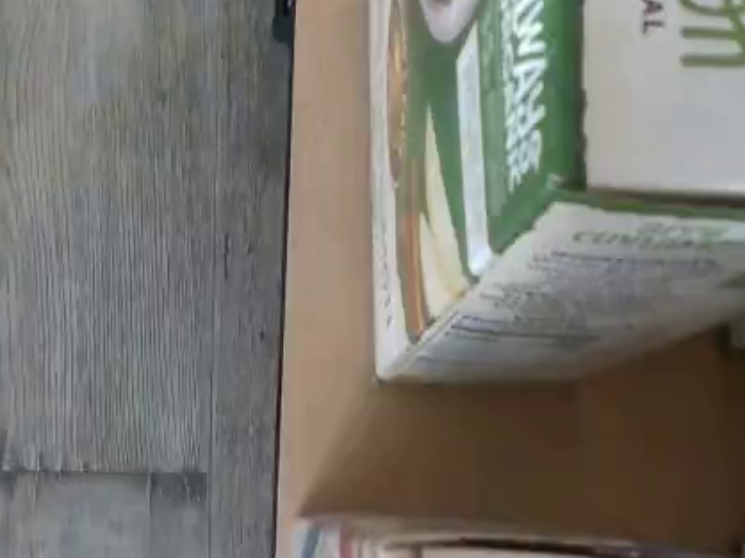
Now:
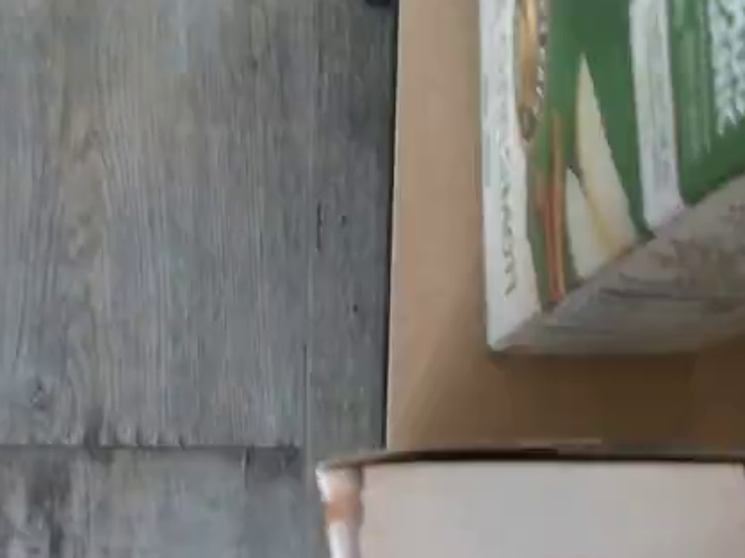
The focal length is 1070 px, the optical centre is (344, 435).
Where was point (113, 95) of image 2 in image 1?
[21, 124]
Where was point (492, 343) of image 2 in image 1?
[380, 372]
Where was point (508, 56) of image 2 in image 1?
[384, 97]
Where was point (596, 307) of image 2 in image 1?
[455, 342]
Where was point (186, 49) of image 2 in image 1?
[95, 80]
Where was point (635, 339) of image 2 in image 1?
[510, 372]
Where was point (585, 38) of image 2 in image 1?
[430, 91]
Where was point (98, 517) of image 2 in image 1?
[1, 543]
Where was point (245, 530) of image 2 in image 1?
[148, 555]
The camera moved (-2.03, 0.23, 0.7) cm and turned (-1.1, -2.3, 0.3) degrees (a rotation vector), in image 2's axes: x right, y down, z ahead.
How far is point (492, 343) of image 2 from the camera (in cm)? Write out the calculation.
Match in image 1: (380, 372)
Lens distortion: small
Corrected for the turn = (380, 372) rotated by (1.1, 2.3, -0.3) degrees = (423, 351)
Parallax in x = 423 - 492 = -69 px
Pixels from centre = 423 - 344 = 79 px
Depth = (focal length * move right - pixels from centre * move ahead) / parallax = (1070 * (-2.03) - 79 * 0.7) / (-69) = (-2172.1 - 55.3) / (-69) = -2227.4 / (-69) = 32.3 cm
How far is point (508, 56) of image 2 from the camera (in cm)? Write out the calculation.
Match in image 1: (384, 97)
Lens distortion: small
Corrected for the turn = (384, 97) rotated by (1.1, 2.3, -0.3) degrees = (426, 73)
Parallax in x = 426 - 508 = -82 px
Pixels from centre = 426 - 344 = 82 px
Depth = (focal length * move right - pixels from centre * move ahead) / parallax = (1070 * (-2.03) - 82 * 0.7) / (-82) = (-2172.1 - 57.4) / (-82) = -2229.5 / (-82) = 27.2 cm
